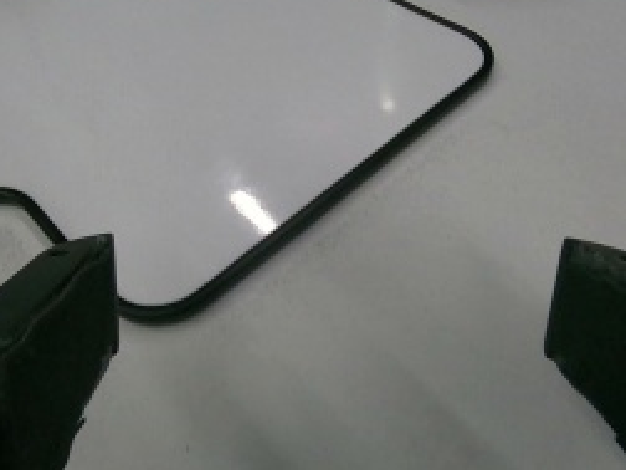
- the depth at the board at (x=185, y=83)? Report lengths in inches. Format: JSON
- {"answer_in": 7.7}
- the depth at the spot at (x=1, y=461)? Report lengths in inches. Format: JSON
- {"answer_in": 2.4}
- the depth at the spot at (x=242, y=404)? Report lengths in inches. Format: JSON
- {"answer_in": 5.1}
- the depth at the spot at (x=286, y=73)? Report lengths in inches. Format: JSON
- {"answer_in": 7.8}
